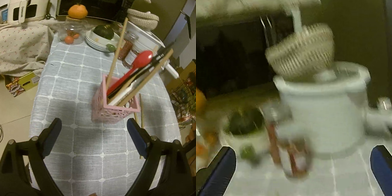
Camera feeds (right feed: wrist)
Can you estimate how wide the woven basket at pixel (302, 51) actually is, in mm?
Close to 107 millimetres.
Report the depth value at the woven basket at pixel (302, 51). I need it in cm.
About 40.4 centimetres from the camera.
